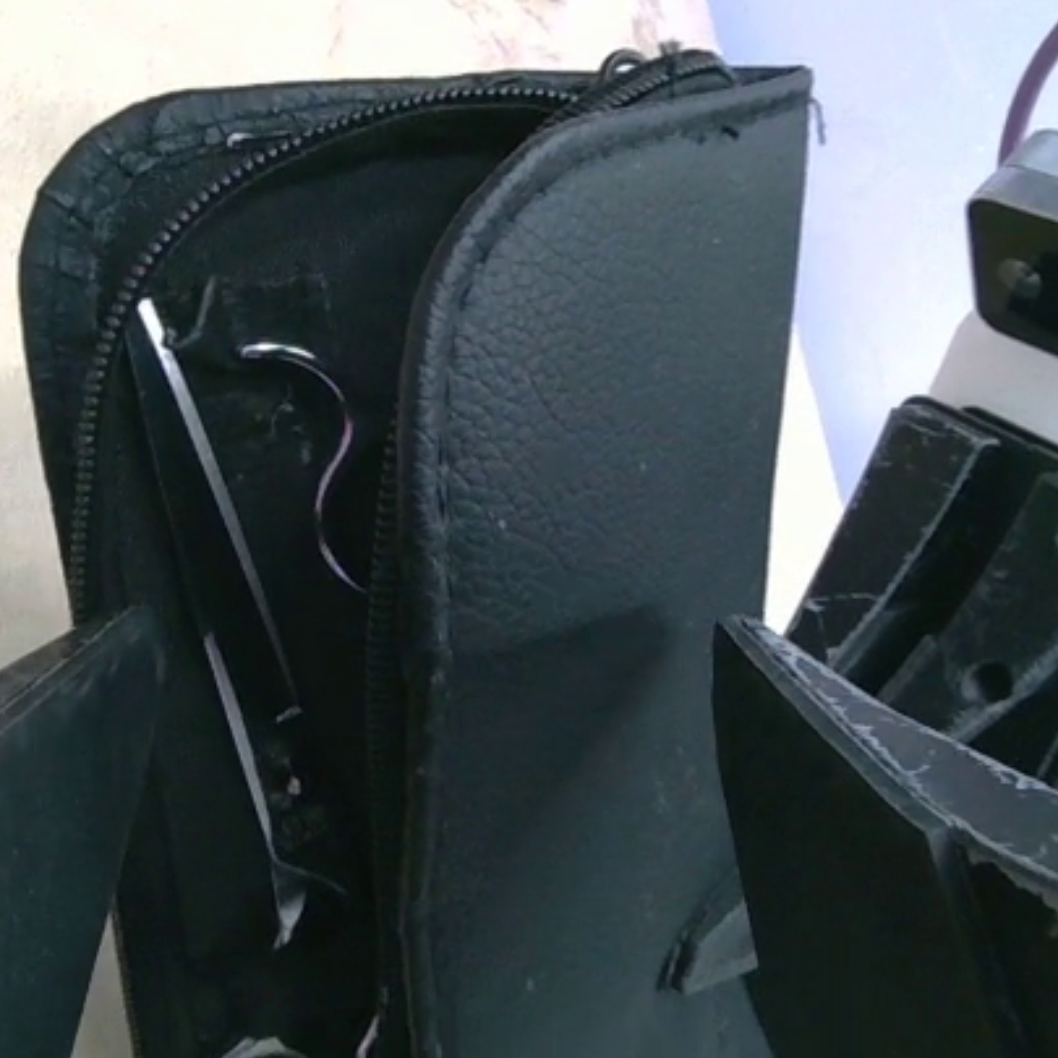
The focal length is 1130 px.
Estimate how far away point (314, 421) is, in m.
0.139
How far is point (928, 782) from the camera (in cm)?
8.9
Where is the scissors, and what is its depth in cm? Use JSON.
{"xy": [246, 651], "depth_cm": 14.3}
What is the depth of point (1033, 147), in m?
0.228
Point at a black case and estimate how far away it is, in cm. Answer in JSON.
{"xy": [508, 236], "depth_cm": 11.9}
